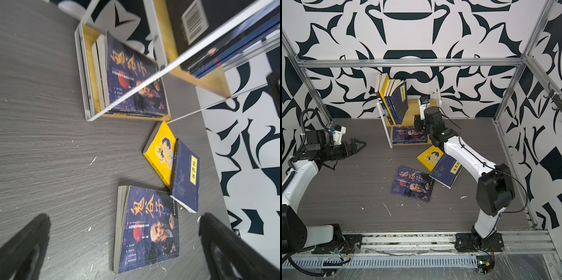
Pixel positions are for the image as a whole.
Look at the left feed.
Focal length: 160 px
Measured along the approach axis, the fingertips are short of the navy calligraphy book seen at (148, 228) by 0.171 metres.
The gripper is lined up with the navy calligraphy book seen at (148, 228) once it moves 0.060 metres right and 0.257 metres down.
